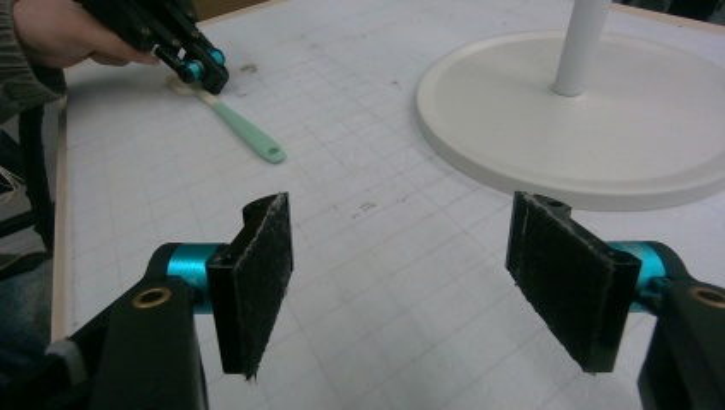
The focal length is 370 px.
<question>How far does the camera sit from the surface at (x=342, y=127)?</question>
<answer>Approximately 27.4cm.</answer>
<question>Which is the closer of the two, the surface at (x=430, y=255) or the surface at (x=154, y=122)?</question>
<answer>The surface at (x=430, y=255).</answer>
<question>i need the depth for the surface at (x=438, y=352)</question>
<answer>Approximately 15.0cm.</answer>
<question>How far away from the viewer does the surface at (x=129, y=229) sit?</question>
<answer>Approximately 22.4cm.</answer>
<question>How far does the surface at (x=438, y=352) sit from the surface at (x=334, y=304)?</question>
<answer>Approximately 5.1cm.</answer>
<question>Estimate how far from the lens the surface at (x=334, y=304) is.</question>
<answer>Approximately 17.2cm.</answer>
<question>Are the camera and the surface at (x=496, y=291) separated by more than 40cm? Return a boolean.</question>
<answer>False</answer>
